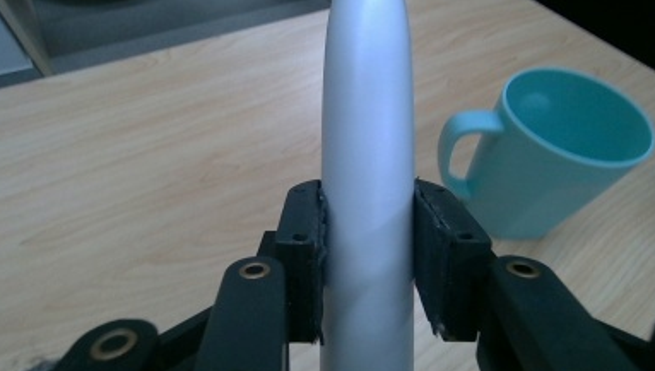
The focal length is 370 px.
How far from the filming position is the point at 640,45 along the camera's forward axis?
33.05 inches

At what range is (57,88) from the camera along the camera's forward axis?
13.65 inches

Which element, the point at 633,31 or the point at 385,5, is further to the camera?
the point at 633,31

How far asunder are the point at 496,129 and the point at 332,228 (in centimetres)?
16.3

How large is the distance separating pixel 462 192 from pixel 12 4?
1408 mm

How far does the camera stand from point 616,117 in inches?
9.28

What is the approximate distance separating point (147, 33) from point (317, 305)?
156.7cm

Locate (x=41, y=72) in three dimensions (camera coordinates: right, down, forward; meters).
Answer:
(-0.877, -0.346, 1.133)

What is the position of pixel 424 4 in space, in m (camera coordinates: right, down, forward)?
(0.129, -0.240, 0.491)

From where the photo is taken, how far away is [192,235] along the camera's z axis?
264 mm

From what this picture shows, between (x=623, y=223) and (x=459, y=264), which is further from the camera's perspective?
(x=623, y=223)

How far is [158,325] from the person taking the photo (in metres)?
0.225

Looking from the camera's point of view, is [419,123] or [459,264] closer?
[459,264]

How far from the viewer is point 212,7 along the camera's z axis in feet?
4.941

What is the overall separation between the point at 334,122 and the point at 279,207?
19.6 centimetres

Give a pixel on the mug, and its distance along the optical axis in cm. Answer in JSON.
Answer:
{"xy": [553, 151], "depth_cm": 19.9}

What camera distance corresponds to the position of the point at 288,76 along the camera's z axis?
0.380 m

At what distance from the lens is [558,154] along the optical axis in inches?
7.80
